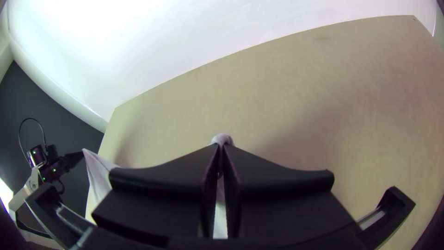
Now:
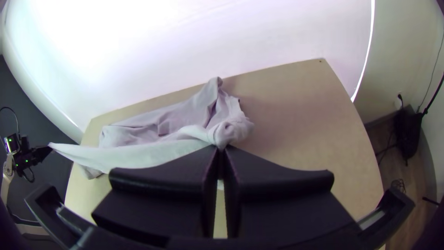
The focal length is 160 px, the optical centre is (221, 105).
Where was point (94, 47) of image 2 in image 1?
[102, 10]
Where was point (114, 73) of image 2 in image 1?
[133, 40]
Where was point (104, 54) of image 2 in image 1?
[116, 15]
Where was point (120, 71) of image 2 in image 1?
[142, 35]
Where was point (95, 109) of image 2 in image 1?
[118, 95]
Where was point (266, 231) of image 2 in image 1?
on the gripper
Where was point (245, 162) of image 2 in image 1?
on the gripper
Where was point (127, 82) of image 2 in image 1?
[154, 49]
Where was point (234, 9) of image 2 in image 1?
out of view
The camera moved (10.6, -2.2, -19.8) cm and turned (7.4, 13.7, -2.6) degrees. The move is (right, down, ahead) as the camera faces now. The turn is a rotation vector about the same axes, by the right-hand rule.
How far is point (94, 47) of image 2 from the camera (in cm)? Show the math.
Same point in image 1: (102, 10)
Lens distortion: too large to triangulate
Estimated depth ≈ 42.4 cm
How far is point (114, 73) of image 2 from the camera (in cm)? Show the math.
Same point in image 1: (133, 40)
Lens distortion: too large to triangulate
Estimated depth ≈ 51.9 cm
